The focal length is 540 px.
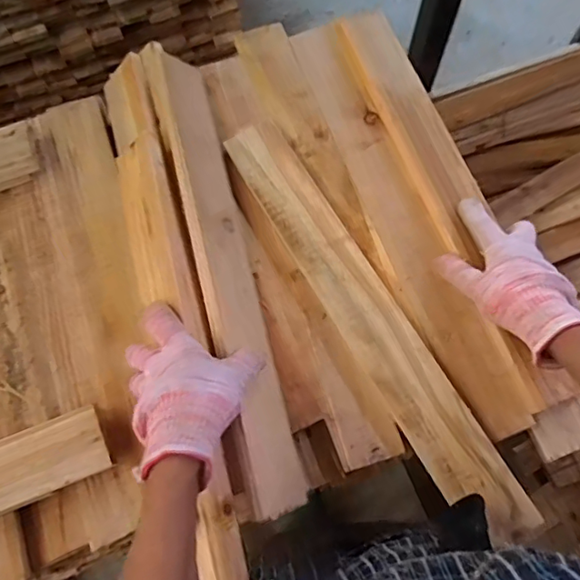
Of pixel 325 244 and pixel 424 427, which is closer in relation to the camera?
pixel 424 427

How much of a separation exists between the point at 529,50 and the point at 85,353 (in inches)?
65.24

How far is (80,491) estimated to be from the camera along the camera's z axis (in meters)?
0.514

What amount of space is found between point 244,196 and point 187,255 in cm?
10.5

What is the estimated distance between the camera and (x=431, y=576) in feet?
1.093

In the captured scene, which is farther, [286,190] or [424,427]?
[286,190]

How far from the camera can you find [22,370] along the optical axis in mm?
548

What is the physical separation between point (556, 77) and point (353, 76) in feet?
2.278

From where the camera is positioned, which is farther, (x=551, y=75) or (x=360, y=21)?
(x=551, y=75)

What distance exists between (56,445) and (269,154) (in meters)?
0.365

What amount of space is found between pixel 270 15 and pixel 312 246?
1342mm

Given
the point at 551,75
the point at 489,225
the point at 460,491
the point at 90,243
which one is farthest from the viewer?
the point at 551,75

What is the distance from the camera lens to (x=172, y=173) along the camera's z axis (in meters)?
0.558

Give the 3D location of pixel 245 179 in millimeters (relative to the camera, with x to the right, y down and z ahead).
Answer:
(-50, -123, 594)

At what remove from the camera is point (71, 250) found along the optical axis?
0.591 m

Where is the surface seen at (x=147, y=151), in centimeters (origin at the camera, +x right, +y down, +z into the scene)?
(-14.6, -14.2, 55.0)

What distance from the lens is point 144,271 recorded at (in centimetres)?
54.4

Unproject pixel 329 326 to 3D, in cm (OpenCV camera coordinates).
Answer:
(4.1, 3.8, 55.1)

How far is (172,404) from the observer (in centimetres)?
41.5

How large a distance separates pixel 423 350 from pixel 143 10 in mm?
1030

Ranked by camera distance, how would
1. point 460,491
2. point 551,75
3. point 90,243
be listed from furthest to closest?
1. point 551,75
2. point 90,243
3. point 460,491

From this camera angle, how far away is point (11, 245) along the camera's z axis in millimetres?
592

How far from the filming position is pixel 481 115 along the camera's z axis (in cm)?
110.1
